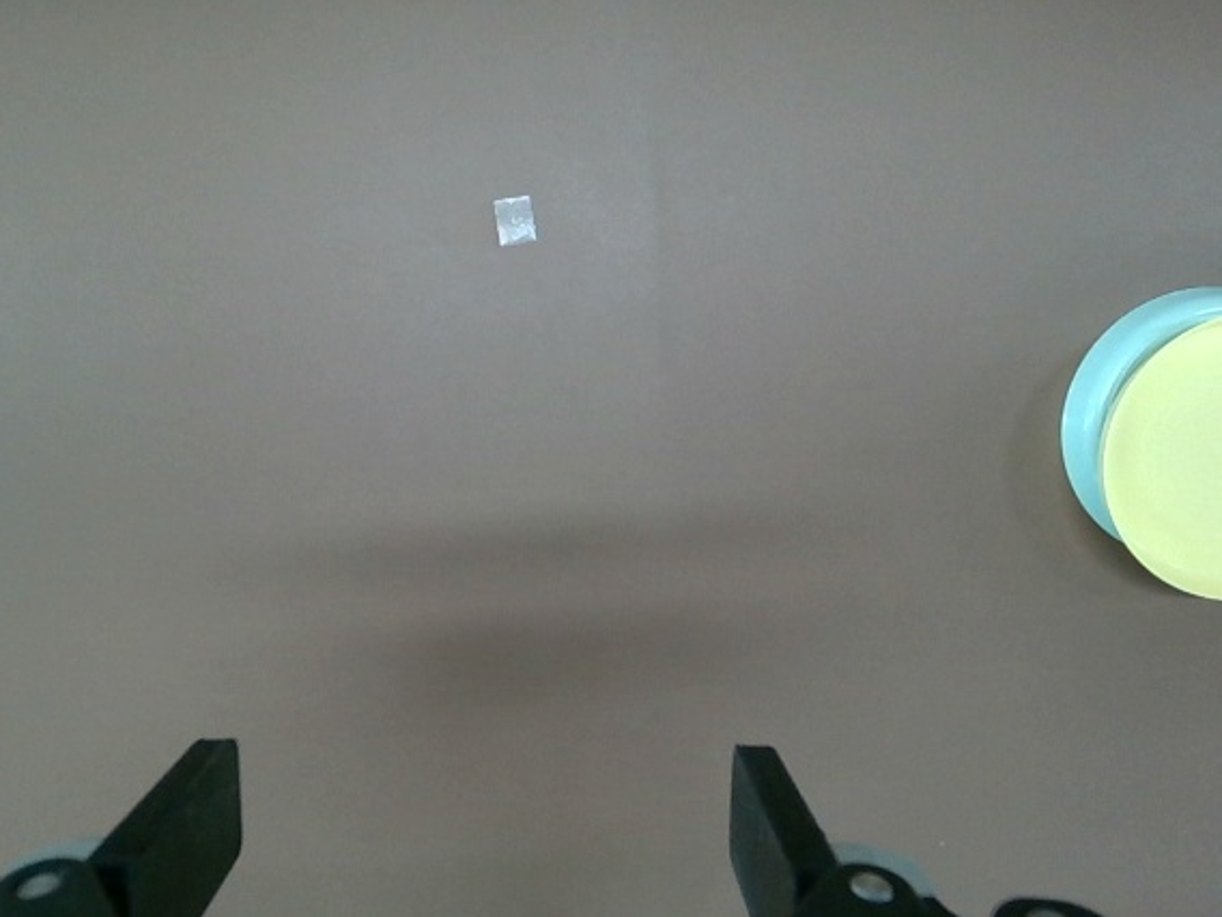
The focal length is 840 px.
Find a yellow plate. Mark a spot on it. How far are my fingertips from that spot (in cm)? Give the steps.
Where the fingertips would meet: pixel (487, 761), depth ≈ 16.4 cm
Yellow plate: pixel (1162, 446), depth ≈ 50.6 cm
Forward = object depth - fingertip depth = 50.6 - 16.4 = 34.2 cm
Right of the fingertips ≈ 39.1 cm
Down from the fingertips ≈ -6.2 cm
Straight-line distance = √(forward² + right² + down²) = √(34.2² + 39.1² + (-6.2)²) = 52.3 cm
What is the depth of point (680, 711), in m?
0.58
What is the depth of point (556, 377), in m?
0.55
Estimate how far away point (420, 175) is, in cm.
54.2
